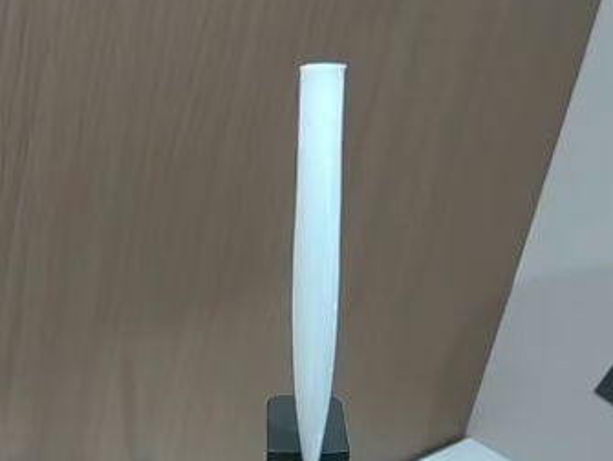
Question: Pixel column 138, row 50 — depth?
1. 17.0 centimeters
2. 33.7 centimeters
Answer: 2.

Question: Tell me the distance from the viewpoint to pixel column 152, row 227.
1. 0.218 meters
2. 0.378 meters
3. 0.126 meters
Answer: 2.

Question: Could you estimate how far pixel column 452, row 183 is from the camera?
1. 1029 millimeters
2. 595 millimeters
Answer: 2.

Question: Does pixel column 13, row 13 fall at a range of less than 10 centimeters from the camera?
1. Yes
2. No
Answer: 2.

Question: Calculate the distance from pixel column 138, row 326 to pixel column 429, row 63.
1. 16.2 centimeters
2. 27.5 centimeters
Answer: 2.

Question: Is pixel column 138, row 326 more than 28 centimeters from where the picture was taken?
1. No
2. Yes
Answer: 2.

